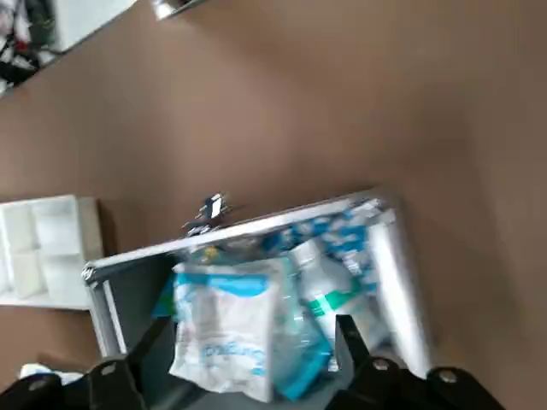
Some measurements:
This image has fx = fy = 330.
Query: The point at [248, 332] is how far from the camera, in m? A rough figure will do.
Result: 0.27 metres
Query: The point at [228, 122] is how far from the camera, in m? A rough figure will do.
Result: 0.35 metres
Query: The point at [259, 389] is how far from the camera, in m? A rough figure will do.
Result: 0.27 metres
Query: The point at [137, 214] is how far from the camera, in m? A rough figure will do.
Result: 0.41 metres
